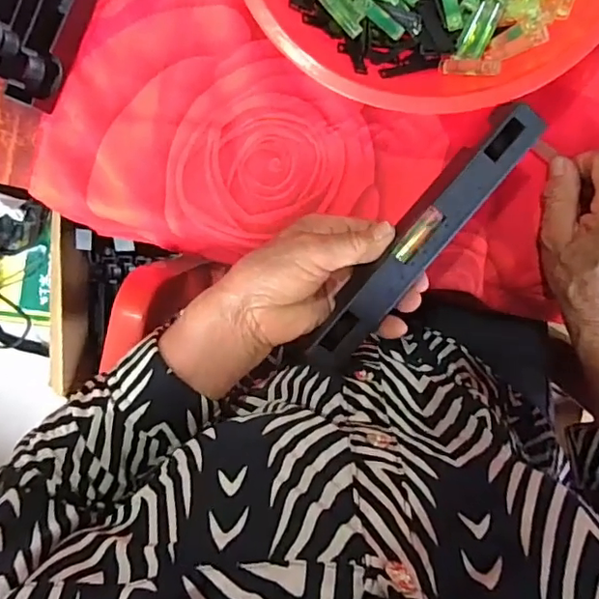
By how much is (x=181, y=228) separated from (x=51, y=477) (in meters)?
0.186

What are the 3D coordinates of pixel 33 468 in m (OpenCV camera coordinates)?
(-0.162, 0.100, 0.341)

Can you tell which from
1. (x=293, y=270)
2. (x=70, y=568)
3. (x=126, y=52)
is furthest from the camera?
(x=126, y=52)

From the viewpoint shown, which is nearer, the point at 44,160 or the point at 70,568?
the point at 70,568

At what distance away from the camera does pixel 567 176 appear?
1.182 ft

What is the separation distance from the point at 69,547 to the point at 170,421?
94 mm

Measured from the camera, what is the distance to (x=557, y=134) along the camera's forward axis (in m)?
0.389

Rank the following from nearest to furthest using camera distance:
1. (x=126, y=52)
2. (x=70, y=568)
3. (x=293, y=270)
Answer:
(x=70, y=568) → (x=293, y=270) → (x=126, y=52)

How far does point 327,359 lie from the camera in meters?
0.326

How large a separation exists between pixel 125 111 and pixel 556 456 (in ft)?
1.413

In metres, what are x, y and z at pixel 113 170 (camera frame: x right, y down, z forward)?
(-0.143, -0.101, 0.407)

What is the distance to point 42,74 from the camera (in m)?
0.387

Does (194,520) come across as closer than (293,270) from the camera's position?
Yes

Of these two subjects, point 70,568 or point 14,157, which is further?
point 14,157

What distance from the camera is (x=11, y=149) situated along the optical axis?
16.30 inches

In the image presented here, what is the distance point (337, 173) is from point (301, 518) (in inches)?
9.74

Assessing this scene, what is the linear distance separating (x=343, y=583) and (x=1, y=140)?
0.395 meters

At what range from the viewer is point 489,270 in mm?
411

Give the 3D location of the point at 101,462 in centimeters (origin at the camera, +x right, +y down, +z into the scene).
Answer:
(-11.9, 9.5, 33.8)

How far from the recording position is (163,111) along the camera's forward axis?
0.398 metres

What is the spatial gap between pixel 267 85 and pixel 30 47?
0.567 feet

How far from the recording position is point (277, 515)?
0.237 m

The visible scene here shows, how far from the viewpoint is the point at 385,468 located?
10.60 inches
